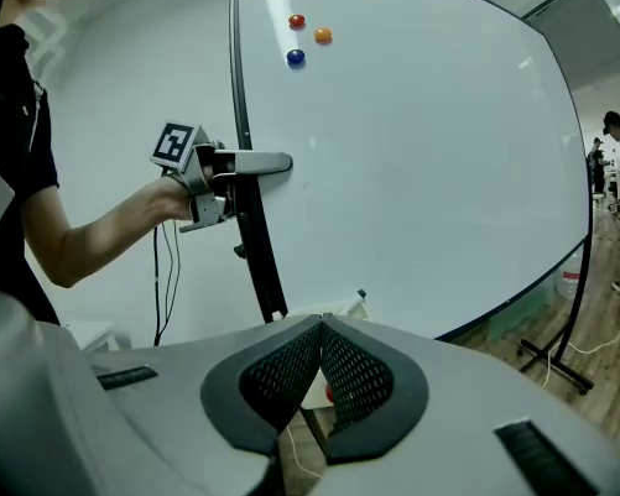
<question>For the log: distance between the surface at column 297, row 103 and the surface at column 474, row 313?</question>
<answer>53.1 cm</answer>
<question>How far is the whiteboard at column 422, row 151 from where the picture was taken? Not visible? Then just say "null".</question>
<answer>25.1 cm</answer>
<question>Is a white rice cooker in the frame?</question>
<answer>nope</answer>
